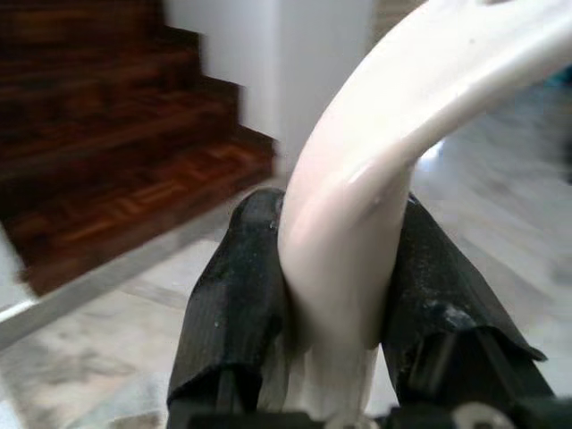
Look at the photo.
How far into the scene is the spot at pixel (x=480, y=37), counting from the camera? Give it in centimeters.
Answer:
7 cm.
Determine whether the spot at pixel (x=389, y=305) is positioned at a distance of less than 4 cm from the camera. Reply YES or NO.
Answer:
NO.
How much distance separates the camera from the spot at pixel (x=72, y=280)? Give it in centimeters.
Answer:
95 cm.
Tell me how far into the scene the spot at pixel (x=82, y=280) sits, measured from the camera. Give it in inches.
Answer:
38 in.
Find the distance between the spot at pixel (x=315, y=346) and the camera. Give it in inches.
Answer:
3 in.
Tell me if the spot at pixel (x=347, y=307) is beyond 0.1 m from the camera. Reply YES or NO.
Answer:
NO.
